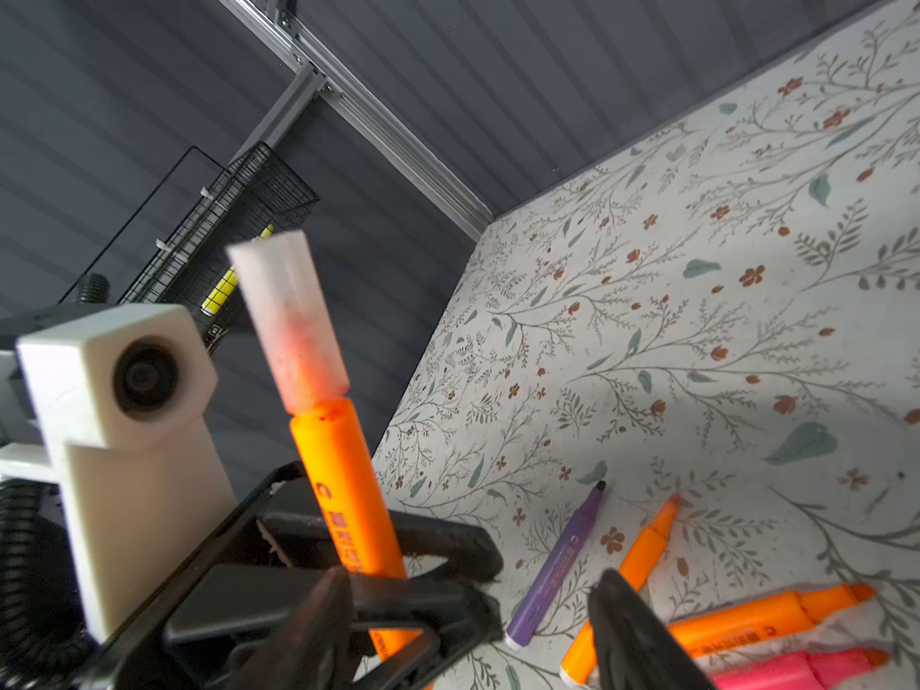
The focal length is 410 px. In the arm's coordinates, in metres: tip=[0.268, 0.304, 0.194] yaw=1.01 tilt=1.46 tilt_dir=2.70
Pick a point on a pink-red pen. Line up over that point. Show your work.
Pink-red pen: pixel (793, 678)
Spot straight below the gripper: (485, 601)
Offset right in the image ≈ 0.017 m
Offset up in the image ≈ 0.015 m, ignoring height (the point only appears below the landing spot because of the viewpoint)
Image right, in the arm's axes = (cos(yaw), sin(yaw)) = (cos(1.01), sin(1.01)) = (0.532, 0.847)
Image up, in the arm's axes = (-sin(yaw), cos(yaw)) = (-0.847, 0.532)
Move = offset right × image right + offset up × image up = 0.017 × (0.532, 0.847) + 0.015 × (-0.847, 0.532) = (-0.004, 0.022) m
New position = tip + move = (0.268, 0.304) + (-0.004, 0.022) = (0.264, 0.326) m
Length of the move = √((-0.004)² + 0.022²) = 0.022 m
Lined up to begin with (within 0.02 m)? 0.022 ≥ 0.02, so no
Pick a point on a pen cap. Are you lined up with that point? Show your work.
Pen cap: pixel (275, 263)
Spot straight below the gripper: (485, 601)
Offset right in the image ≈ 0.018 m, ignoring height (the point only appears left of the landing spot because of the viewpoint)
Offset up in the image ≈ 0.031 m
Image right, in the arm's axes = (cos(yaw), sin(yaw)) = (cos(1.01), sin(1.01)) = (0.532, 0.847)
Image up, in the arm's axes = (-sin(yaw), cos(yaw)) = (-0.847, 0.532)
Move = offset right × image right + offset up × image up = 0.018 × (0.532, 0.847) + 0.031 × (-0.847, 0.532) = (-0.017, 0.032) m
New position = tip + move = (0.268, 0.304) + (-0.017, 0.032) = (0.251, 0.336) m
Length of the move = √((-0.017)² + 0.032²) = 0.036 m
Lined up (within 0.02 m)? 0.036 ≥ 0.02, so no
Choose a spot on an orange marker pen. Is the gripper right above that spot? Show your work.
Orange marker pen: pixel (784, 615)
Spot straight below the gripper: (485, 601)
Offset right in the image ≈ 0.026 m
Offset up in the image ≈ 0.035 m, ignoring height (the point only appears below the landing spot because of the viewpoint)
Image right, in the arm's axes = (cos(yaw), sin(yaw)) = (cos(1.01), sin(1.01)) = (0.532, 0.847)
Image up, in the arm's axes = (-sin(yaw), cos(yaw)) = (-0.847, 0.532)
Move = offset right × image right + offset up × image up = 0.026 × (0.532, 0.847) + 0.035 × (-0.847, 0.532) = (-0.016, 0.041) m
New position = tip + move = (0.268, 0.304) + (-0.016, 0.041) = (0.252, 0.345) m
Length of the move = √((-0.016)² + 0.041²) = 0.044 m
Lined up (within 0.02 m)? 0.044 ≥ 0.02, so no
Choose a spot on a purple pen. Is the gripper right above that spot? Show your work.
Purple pen: pixel (544, 589)
Spot straight below the gripper: (485, 601)
Offset right in the image ≈ -0.103 m, ignoring height (the point only appears right of the landing spot because of the viewpoint)
Offset up in the image ≈ 0.092 m
Image right, in the arm's axes = (cos(yaw), sin(yaw)) = (cos(1.01), sin(1.01)) = (0.532, 0.847)
Image up, in the arm's axes = (-sin(yaw), cos(yaw)) = (-0.847, 0.532)
Move = offset right × image right + offset up × image up = -0.103 × (0.532, 0.847) + 0.092 × (-0.847, 0.532) = (-0.133, -0.038) m
New position = tip + move = (0.268, 0.304) + (-0.133, -0.038) = (0.135, 0.266) m
Length of the move = √((-0.133)² + (-0.038)²) = 0.138 m
Lined up (within 0.02 m)? 0.138 ≥ 0.02, so no
